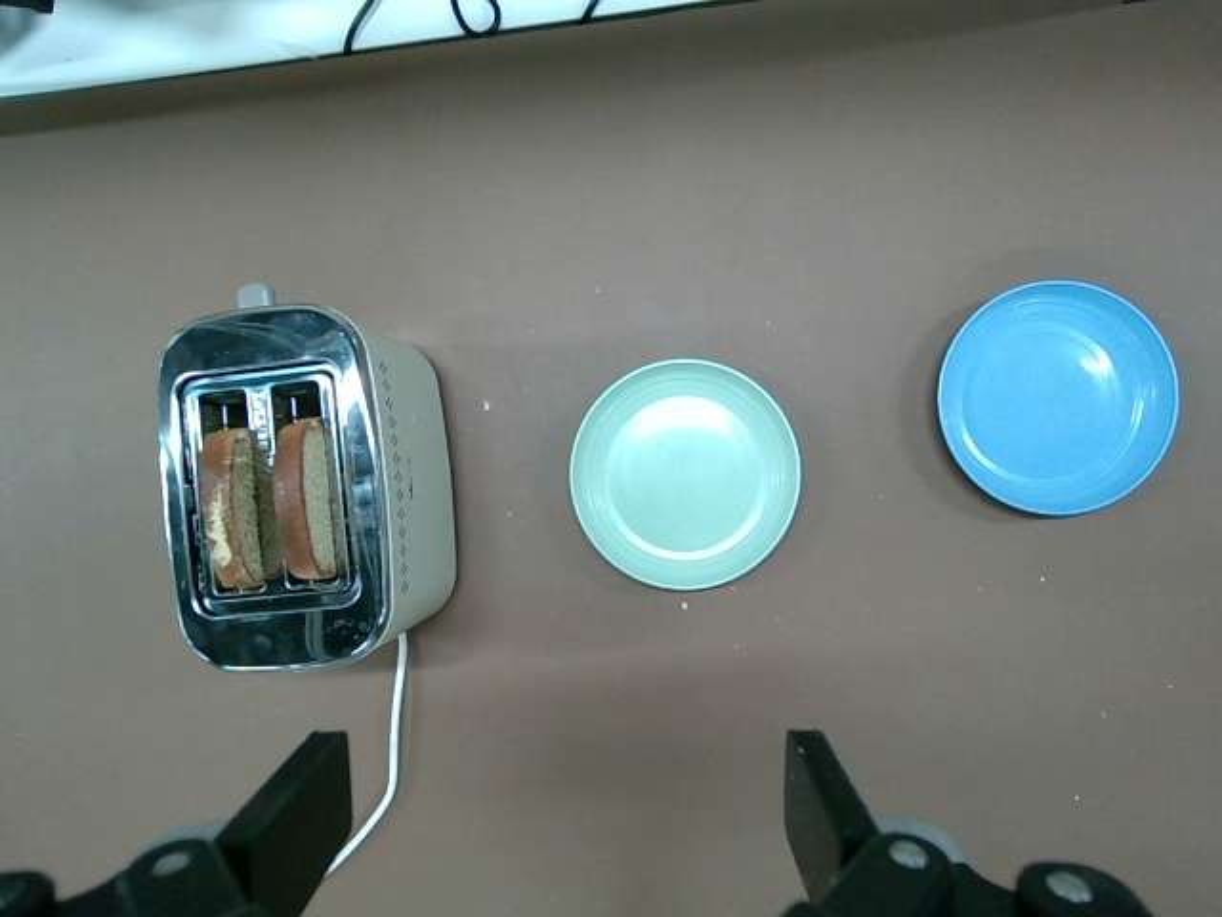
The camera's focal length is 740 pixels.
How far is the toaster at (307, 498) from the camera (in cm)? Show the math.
Physical size ≈ 24.5 cm
Edges: (294, 305), (319, 665)
Apparent size = √((319 - 294)² + (665 - 305)²) = 361 px
Distance = focal length · physical size / apparent size = 740 · 24.5 / 361 = 50.2 cm
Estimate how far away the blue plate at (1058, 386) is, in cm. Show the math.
Physical size ≈ 19.4 cm
Edges: (938, 398), (1177, 398)
Apparent size = 1177 - 938 = 239 px
Distance = focal length · physical size / apparent size = 740 · 19.4 / 239 = 60.1 cm
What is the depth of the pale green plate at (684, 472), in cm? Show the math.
Physical size ≈ 19.9 cm
Edges: (685, 360), (685, 589)
Apparent size = 589 - 360 = 229 px
Distance = focal length · physical size / apparent size = 740 · 19.9 / 229 = 64.3 cm
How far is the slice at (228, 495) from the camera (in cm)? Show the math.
Physical size ≈ 10.1 cm
Edges: (223, 429), (237, 587)
Apparent size = √((237 - 223)² + (587 - 429)²) = 159 px
Distance = focal length · physical size / apparent size = 740 · 10.1 / 159 = 47.0 cm
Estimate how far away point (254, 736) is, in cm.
68.5
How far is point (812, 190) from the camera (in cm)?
65.5
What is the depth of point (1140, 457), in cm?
61.8
